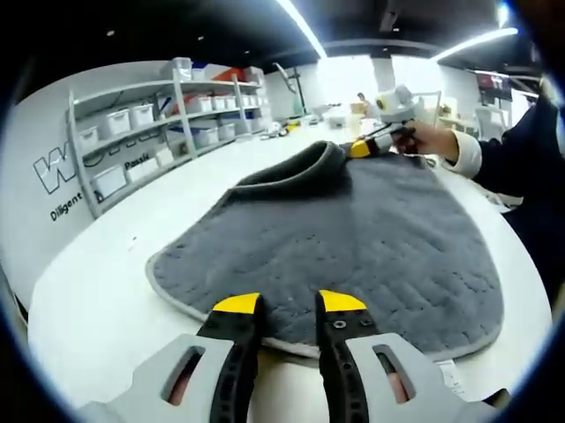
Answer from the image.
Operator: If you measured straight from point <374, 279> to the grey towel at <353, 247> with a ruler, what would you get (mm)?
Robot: Around 37 millimetres.
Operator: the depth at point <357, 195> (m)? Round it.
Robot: Around 0.21 metres.
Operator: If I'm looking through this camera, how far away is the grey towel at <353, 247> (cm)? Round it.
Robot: Around 14 centimetres.
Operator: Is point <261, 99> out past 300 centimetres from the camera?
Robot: Yep.
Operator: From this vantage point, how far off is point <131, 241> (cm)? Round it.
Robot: Around 25 centimetres.
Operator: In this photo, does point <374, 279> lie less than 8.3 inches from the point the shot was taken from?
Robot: Yep.
